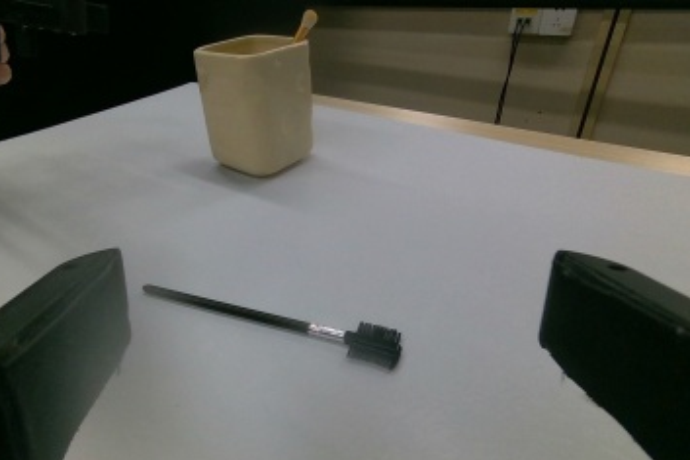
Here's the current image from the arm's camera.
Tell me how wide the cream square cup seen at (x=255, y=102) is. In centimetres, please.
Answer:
9.6
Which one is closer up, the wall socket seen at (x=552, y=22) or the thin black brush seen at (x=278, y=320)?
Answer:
thin black brush
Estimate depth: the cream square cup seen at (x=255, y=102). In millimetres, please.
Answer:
350
